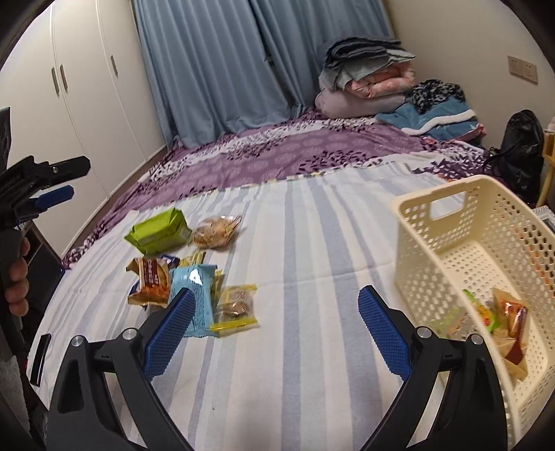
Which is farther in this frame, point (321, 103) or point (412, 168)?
point (321, 103)

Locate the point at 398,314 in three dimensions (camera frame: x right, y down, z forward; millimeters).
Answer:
(54, 38, 79)

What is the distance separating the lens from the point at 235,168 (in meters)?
0.89

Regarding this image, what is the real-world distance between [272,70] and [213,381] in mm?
1537

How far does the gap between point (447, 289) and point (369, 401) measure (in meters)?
0.12

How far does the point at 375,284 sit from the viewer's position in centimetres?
23.5

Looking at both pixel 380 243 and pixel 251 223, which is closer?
pixel 380 243

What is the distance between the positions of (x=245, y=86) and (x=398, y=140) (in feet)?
3.42

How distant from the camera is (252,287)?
0.930ft

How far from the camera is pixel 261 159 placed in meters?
0.91

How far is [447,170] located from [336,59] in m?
0.85

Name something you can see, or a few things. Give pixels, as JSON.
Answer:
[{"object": "basket", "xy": [486, 250]}, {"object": "wardrobe", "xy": [80, 103]}]

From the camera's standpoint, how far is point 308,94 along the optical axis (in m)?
1.31

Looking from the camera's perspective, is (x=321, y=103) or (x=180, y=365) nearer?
(x=180, y=365)

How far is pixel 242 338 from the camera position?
0.22 m

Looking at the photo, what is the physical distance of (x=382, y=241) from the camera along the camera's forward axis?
287mm

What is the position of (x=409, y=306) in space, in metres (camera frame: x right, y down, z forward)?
(0.146, 0.086, 0.191)

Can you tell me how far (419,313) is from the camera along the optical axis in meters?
0.17
